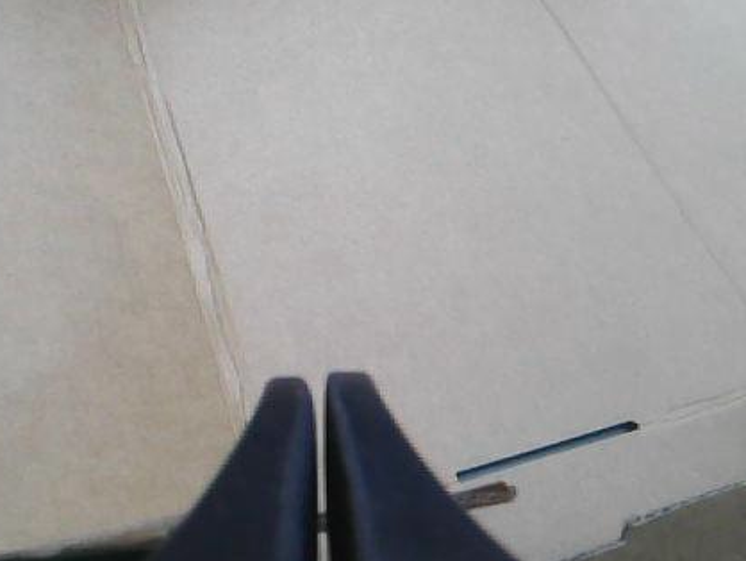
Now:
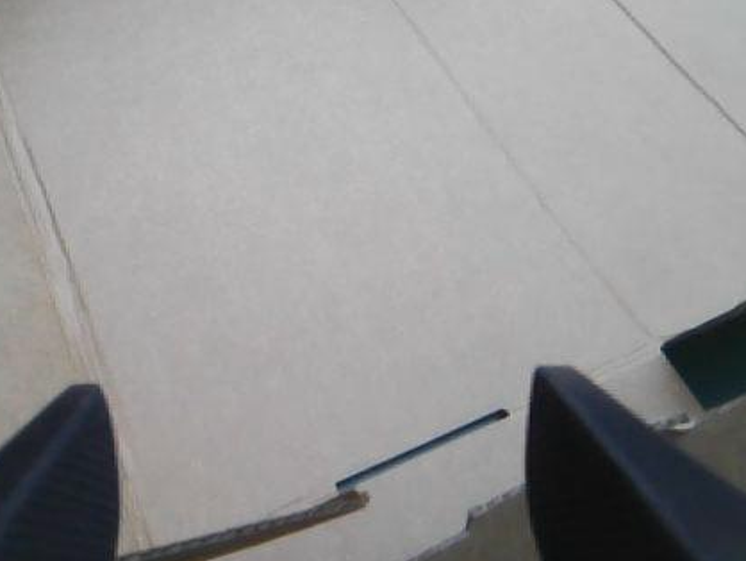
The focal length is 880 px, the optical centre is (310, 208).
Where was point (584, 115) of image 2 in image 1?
[732, 129]
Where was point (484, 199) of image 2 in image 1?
[622, 205]
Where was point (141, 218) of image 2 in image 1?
[276, 190]
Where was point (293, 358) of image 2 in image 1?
[419, 344]
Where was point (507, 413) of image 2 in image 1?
[637, 426]
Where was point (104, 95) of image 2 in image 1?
[246, 66]
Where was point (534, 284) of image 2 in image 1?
[670, 297]
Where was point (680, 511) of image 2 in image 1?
on the gripper
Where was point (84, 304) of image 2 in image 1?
[218, 268]
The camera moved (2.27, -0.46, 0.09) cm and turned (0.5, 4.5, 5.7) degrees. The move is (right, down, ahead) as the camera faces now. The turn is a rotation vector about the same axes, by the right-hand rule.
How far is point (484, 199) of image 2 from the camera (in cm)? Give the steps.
In image 1: (622, 205)
Lens distortion: small
Without the rotation = (622, 205) rotated by (-0.5, -4.5, -5.7) degrees = (545, 186)
Disparity in x = 545 − 484 = 61 px
Pixels from centre = 545 − 310 = 235 px
Depth = (focal length × move right − pixels from centre × move ahead) / disparity = (880 × 2.27 − 235 × 0.09) / 61 = (1997.6 − 21.15) / 61 = 1976.45 / 61 = 32.4 cm
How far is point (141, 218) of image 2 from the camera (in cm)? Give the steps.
In image 1: (276, 190)
Lens distortion: small
Without the rotation = (276, 190) rotated by (-0.5, -4.5, -5.7) degrees = (205, 205)
Disparity in x = 205 − 141 = 64 px
Pixels from centre = 205 − 310 = -105 px
Depth = (focal length × move right − pixels from centre × move ahead) / disparity = (880 × 2.27 − (-105) × 0.09) / 64 = (1997.6 − (-9.45)) / 64 = 2007.05 / 64 = 31.4 cm
